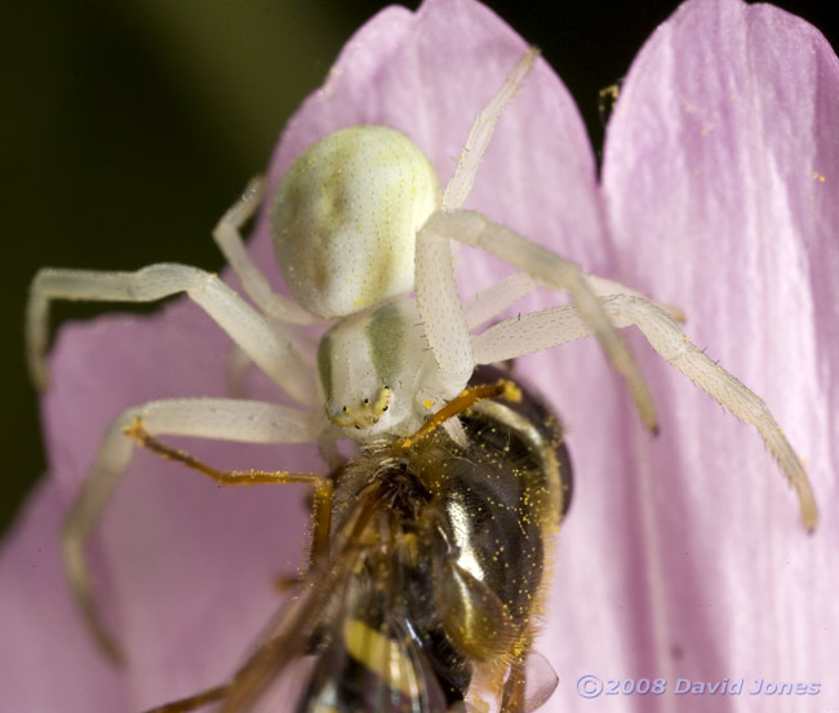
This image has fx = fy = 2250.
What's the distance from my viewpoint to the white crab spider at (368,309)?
About 4.4 cm.
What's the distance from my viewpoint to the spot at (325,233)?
About 4.3 cm.
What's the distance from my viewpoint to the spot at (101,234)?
About 5.4 cm.
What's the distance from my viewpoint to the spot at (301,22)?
About 4.8 cm.
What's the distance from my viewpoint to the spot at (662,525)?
About 4.5 cm.
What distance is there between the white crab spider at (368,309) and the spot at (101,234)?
About 1.2 cm.
